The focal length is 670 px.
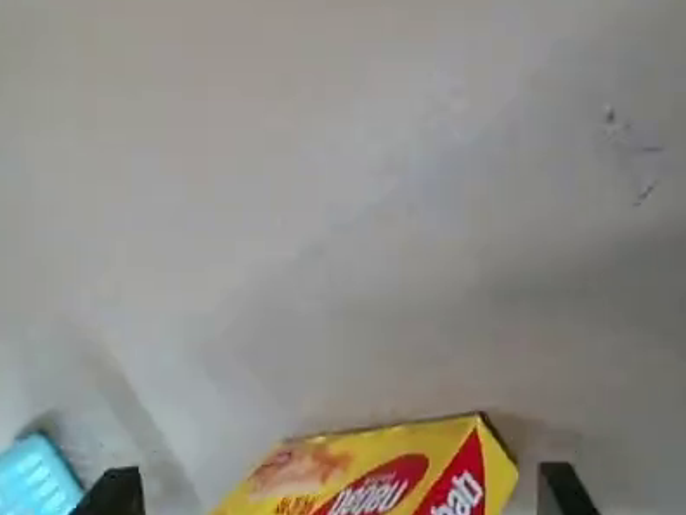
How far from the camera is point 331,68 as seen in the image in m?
0.294

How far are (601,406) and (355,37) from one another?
0.185 meters

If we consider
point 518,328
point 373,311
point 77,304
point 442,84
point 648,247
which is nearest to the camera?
point 648,247

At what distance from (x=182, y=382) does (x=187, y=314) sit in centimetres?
8.2

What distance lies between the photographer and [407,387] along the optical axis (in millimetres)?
358

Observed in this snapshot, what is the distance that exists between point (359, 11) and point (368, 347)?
0.177 metres

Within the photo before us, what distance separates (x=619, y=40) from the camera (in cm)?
20.6

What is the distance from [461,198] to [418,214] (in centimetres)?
2.6

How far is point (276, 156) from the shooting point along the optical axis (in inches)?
13.64

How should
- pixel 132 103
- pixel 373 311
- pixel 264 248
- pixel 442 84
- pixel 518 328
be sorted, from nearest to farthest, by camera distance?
pixel 442 84 → pixel 518 328 → pixel 373 311 → pixel 264 248 → pixel 132 103

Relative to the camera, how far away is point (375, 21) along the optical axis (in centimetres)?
26.8

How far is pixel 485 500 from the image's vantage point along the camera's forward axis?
0.998 feet

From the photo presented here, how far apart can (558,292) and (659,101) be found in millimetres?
88

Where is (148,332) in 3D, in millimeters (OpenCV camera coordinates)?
(-154, 59, 545)

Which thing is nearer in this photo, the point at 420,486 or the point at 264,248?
the point at 420,486

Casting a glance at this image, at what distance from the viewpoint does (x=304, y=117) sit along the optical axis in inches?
12.57

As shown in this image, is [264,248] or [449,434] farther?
[264,248]

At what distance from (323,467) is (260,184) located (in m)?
0.164

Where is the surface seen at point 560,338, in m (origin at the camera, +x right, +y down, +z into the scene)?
(0.091, 0.034, 0.275)

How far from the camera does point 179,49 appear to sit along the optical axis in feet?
1.187

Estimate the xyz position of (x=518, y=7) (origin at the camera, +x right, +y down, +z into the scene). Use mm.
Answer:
(61, -86, 224)

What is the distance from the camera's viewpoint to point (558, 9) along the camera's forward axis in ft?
0.706

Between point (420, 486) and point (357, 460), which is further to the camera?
point (357, 460)
